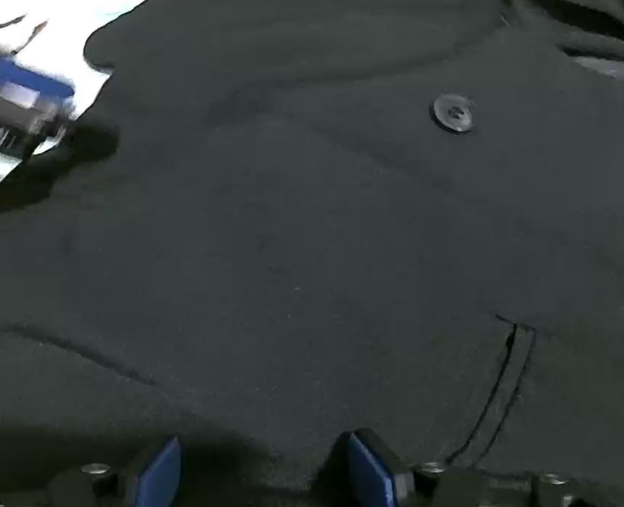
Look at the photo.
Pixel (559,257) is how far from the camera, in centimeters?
16.2 cm or so.

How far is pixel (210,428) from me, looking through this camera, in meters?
Somewhere near 0.128 m.

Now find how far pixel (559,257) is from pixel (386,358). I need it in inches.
approx 2.7 in

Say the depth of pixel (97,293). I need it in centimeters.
16.8 cm from the camera.

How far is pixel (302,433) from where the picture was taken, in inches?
5.0 in from the camera.

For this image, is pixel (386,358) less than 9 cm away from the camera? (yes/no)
no

